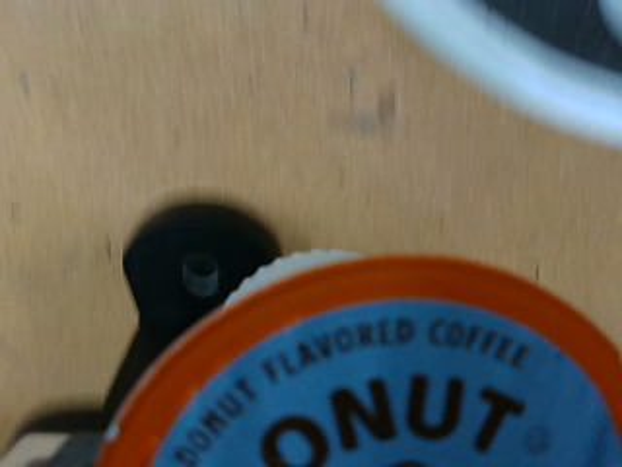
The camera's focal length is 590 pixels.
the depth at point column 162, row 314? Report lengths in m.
0.481 m.
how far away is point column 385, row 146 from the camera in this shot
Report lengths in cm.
41.0 cm.
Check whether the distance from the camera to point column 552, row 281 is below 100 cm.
Yes.
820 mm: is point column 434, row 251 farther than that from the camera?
No.
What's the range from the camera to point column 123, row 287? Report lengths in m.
0.507 m.
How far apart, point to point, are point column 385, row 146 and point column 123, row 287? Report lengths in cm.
25.6 cm.
